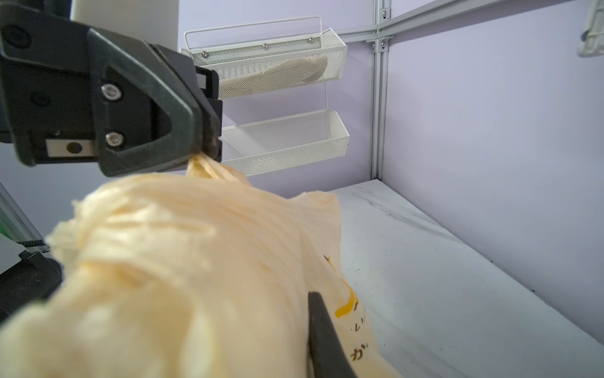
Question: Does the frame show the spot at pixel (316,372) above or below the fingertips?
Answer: Below.

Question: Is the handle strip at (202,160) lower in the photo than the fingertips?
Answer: No.

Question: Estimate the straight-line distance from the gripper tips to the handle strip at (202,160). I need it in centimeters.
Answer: 7.0 centimeters.

